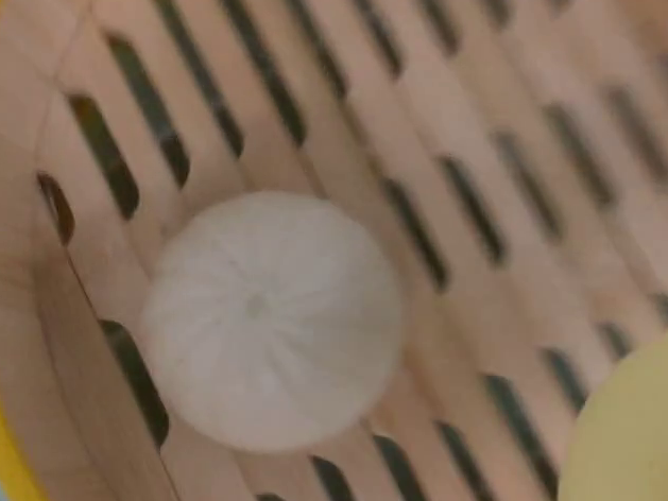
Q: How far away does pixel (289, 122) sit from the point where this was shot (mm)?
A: 230
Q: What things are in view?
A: A white pleated bun, a slatted wood-coloured surface, part of a pale yellow rounded object and a bit of bright yellow in a corner.
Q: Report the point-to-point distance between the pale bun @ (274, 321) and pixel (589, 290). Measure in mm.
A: 71
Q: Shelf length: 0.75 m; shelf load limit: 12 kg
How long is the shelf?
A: The shelf is 0.75 m long.
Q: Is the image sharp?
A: No, it looks soft and somewhat blurry.
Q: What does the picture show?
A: A round white bun with a pleated top sits on a slatted, wood-coloured surface, with part of a pale yellow rounded object at the right edge.
